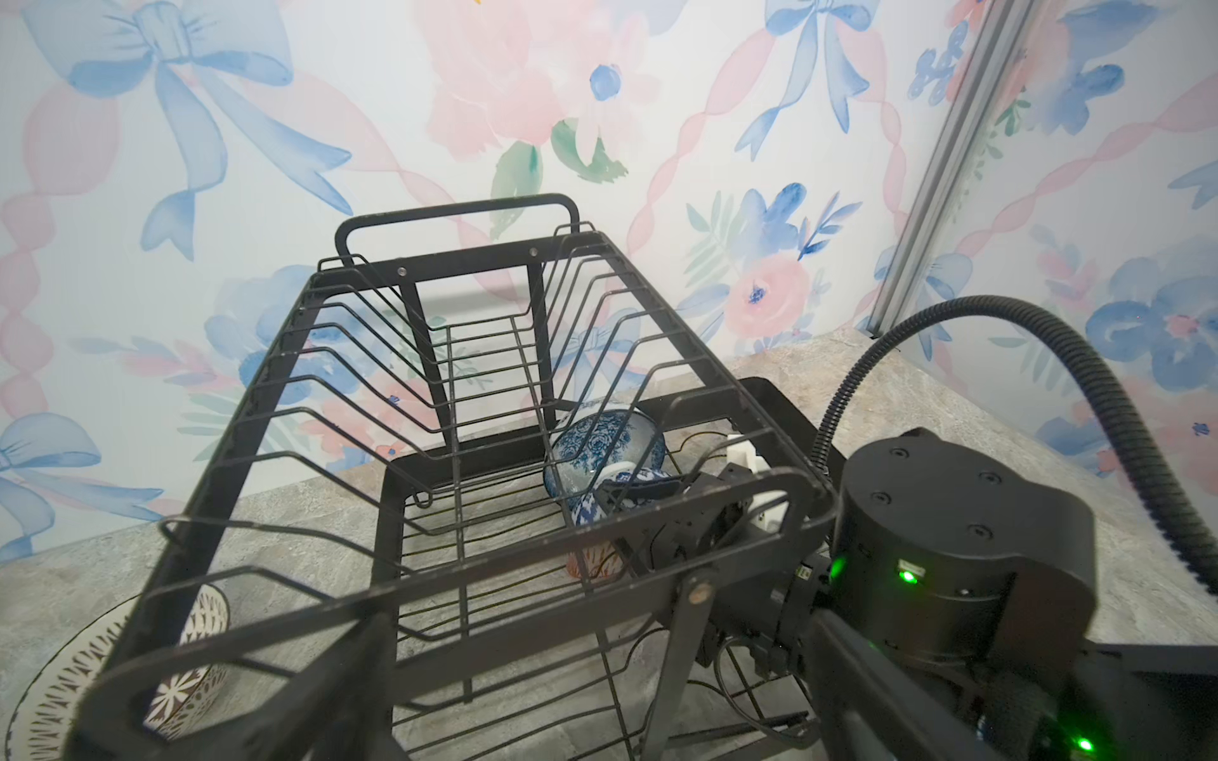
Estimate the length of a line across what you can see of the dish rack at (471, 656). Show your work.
Physical span ≈ 22.5 cm
Opposite edges: (201, 476), (828, 477)
Span in the image = √((828 - 201)² + (477 - 476)²) = 627 px
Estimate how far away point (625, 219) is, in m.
0.478
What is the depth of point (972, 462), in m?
0.157
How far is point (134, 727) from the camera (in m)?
0.087
